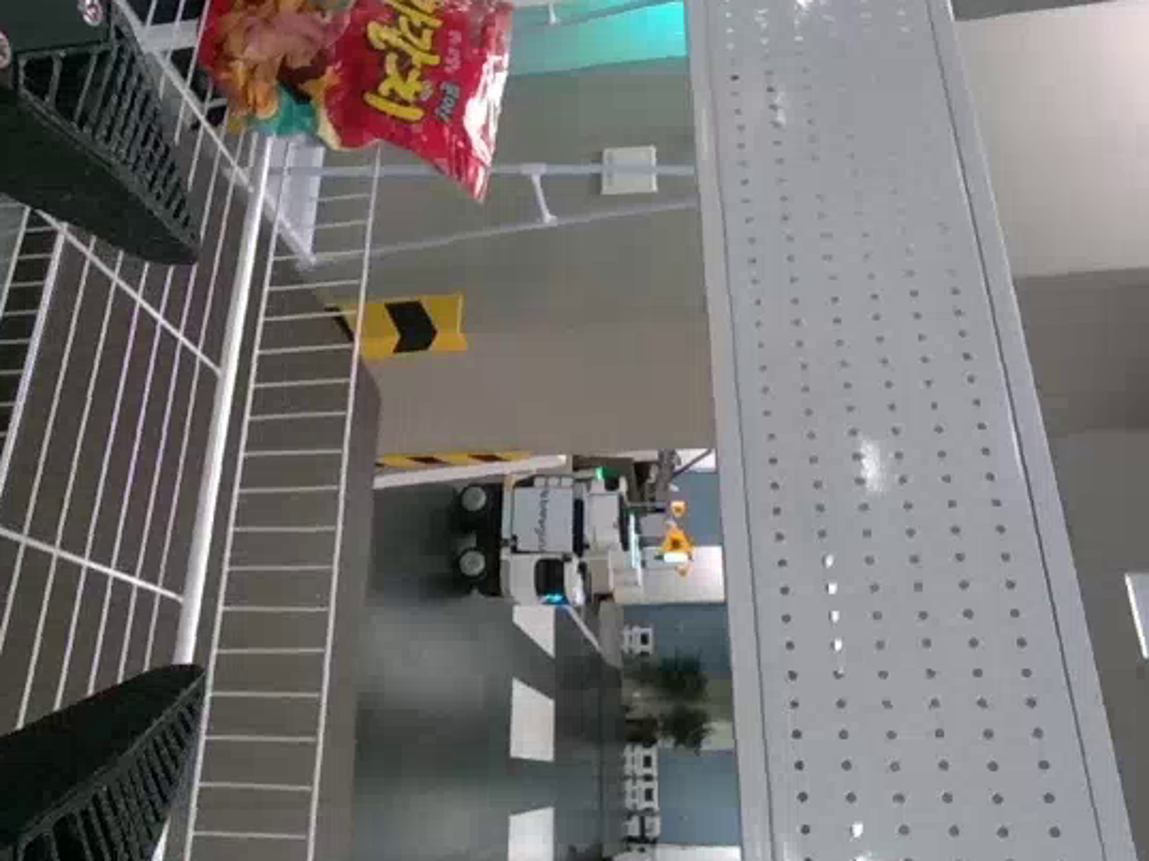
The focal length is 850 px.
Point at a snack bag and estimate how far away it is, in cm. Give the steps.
Position in the image: (415, 75)
Edges: (325, 68), (499, 102)
Apparent size = sqrt((499 - 325)^2 + (102 - 68)^2) = 177 px
Physical size ≈ 12.9 cm
Depth = focal length * physical size / apparent size = 850 * 12.9 / 177 = 61.9 cm
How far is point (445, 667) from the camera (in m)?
4.788
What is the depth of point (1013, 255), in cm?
161.3
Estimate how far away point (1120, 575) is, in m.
2.244
